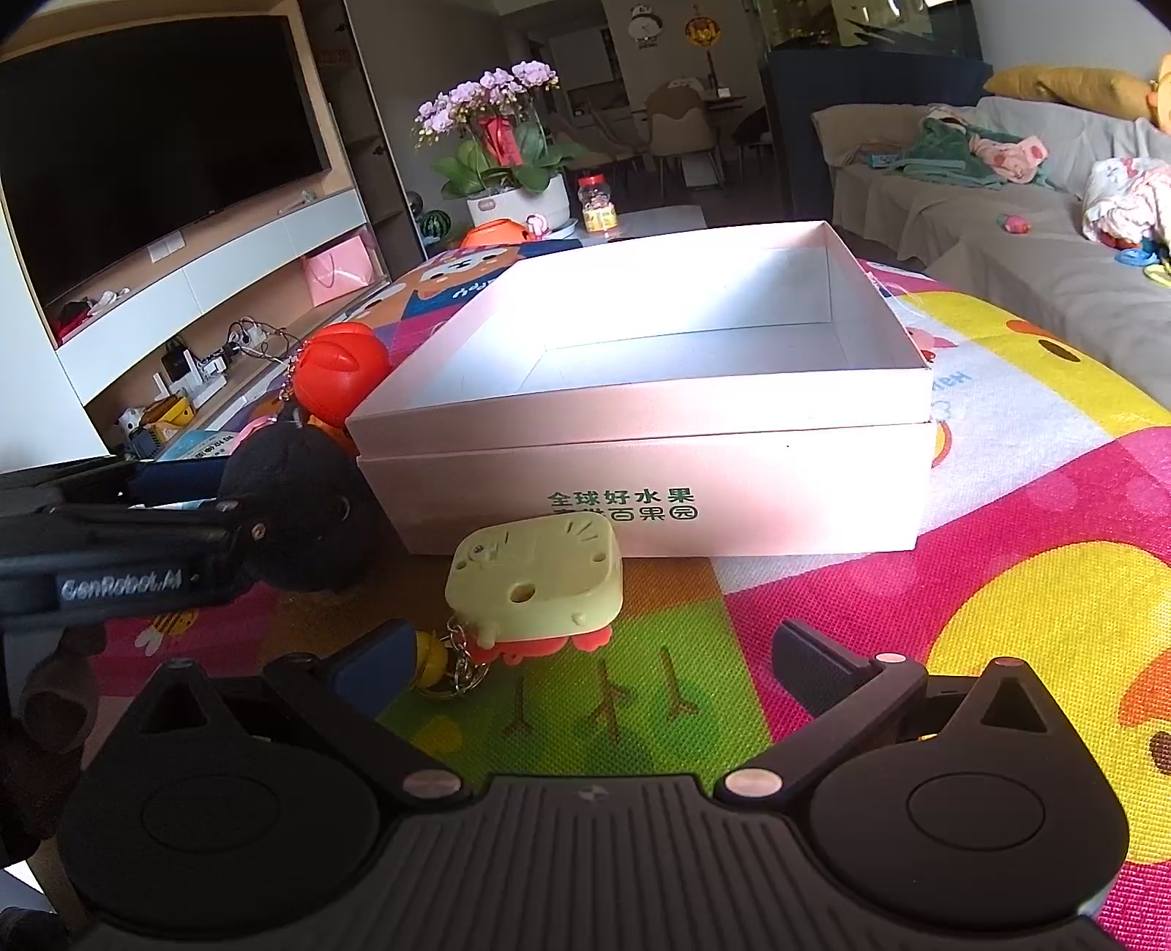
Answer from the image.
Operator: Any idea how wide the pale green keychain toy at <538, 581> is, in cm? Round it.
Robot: Approx. 6 centimetres
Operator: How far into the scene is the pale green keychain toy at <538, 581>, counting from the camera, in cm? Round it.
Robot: Approx. 16 centimetres
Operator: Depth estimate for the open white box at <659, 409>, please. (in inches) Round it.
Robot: Approx. 6 inches
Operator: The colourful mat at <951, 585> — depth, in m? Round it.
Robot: Approx. 0.15 metres
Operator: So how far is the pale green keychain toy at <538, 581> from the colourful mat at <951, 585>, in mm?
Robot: Approx. 134 millimetres
